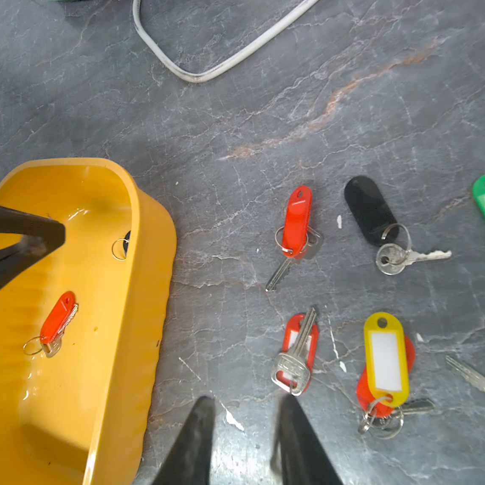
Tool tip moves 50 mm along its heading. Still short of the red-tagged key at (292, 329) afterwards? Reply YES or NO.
YES
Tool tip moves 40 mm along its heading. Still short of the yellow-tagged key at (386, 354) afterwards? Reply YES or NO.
YES
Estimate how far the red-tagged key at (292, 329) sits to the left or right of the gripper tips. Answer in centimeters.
From here, 3.1 cm to the right.
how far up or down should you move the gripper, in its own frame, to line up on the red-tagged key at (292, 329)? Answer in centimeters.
The gripper's vertical error to the red-tagged key at (292, 329), expressed in its own frame, is 5.3 cm down.
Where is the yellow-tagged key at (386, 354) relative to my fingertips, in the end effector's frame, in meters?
Using the gripper's own axes, the move from the fingertips to the yellow-tagged key at (386, 354) is 0.082 m to the right, 0.046 m down and 0.062 m forward.
